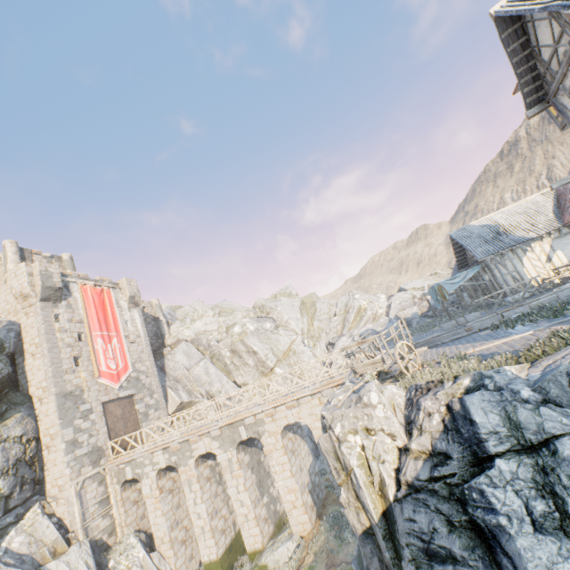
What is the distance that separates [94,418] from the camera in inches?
782

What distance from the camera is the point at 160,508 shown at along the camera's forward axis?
1766cm

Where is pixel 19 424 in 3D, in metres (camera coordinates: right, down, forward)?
(-15.93, 8.35, 17.08)

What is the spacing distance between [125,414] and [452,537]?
24.2m

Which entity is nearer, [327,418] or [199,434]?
[327,418]

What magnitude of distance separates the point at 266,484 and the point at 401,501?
16.0 metres

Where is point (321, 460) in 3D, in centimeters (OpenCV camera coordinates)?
(307, 1491, 2428)

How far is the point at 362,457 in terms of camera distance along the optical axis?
652 centimetres

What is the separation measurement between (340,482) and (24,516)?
19663mm

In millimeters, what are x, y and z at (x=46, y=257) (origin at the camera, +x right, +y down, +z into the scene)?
(-22897, -2611, 27391)

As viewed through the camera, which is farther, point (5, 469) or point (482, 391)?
point (5, 469)

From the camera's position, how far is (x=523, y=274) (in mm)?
19312

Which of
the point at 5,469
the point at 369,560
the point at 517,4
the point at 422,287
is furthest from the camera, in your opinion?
the point at 422,287

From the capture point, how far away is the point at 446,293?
68.7 ft

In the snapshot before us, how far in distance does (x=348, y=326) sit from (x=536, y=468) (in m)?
31.0

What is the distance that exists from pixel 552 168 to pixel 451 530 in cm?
9530

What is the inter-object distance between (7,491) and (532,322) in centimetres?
2593

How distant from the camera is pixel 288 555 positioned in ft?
46.8

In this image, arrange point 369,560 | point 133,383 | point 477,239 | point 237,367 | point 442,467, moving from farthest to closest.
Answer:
point 237,367
point 133,383
point 477,239
point 369,560
point 442,467

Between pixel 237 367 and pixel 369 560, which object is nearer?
pixel 369 560

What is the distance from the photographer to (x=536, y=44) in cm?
938

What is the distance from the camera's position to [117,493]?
18.8 meters

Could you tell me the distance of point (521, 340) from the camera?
844 cm
